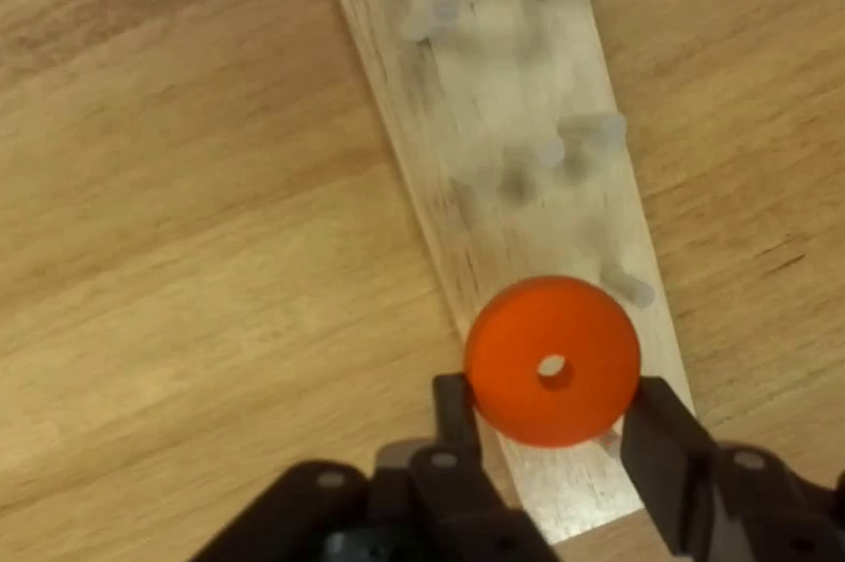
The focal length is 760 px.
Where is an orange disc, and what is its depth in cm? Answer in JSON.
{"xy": [552, 361], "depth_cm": 17.0}
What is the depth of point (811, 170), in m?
0.21
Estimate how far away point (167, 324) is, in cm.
19.3
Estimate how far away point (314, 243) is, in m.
0.19
